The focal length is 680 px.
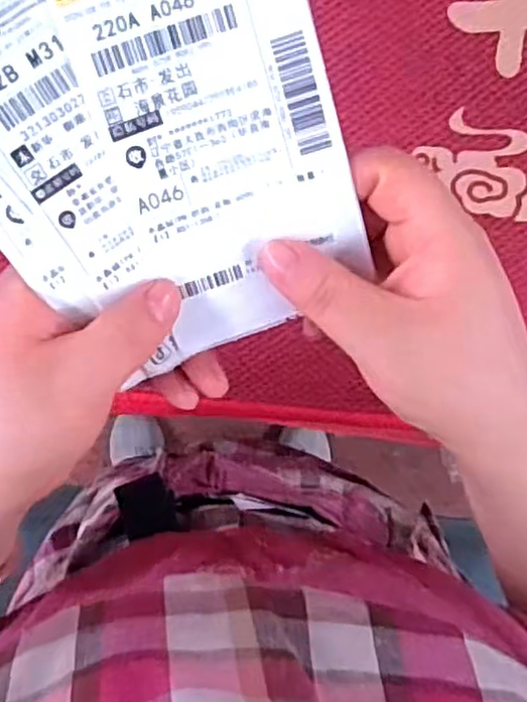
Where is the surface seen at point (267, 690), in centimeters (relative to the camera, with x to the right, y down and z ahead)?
(0.0, 9.8, 21.5)

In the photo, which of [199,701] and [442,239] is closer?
[199,701]

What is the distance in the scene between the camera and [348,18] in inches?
14.29

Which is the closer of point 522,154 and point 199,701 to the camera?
point 199,701

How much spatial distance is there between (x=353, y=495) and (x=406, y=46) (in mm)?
285

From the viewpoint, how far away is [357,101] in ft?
1.211

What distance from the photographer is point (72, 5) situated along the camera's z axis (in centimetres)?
18.6

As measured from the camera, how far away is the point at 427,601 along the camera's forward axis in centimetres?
26.3

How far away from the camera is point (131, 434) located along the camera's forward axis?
1.198m

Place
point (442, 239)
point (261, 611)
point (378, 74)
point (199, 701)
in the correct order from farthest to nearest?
1. point (378, 74)
2. point (261, 611)
3. point (442, 239)
4. point (199, 701)

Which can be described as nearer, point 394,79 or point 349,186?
point 349,186

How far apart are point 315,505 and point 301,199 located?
290 mm

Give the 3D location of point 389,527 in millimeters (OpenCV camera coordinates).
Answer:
(78, 110, 464)

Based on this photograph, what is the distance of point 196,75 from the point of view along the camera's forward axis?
0.208m

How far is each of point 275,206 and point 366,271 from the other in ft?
0.133

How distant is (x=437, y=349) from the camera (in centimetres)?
23.0

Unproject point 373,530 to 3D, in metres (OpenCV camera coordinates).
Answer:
(0.069, 0.112, 0.465)

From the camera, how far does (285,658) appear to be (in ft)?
0.752

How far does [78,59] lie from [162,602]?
0.599ft

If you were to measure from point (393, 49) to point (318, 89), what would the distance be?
0.590 feet

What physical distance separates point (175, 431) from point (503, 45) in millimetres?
964

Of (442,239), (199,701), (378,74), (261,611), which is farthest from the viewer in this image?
(378,74)

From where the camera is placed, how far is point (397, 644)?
0.800ft
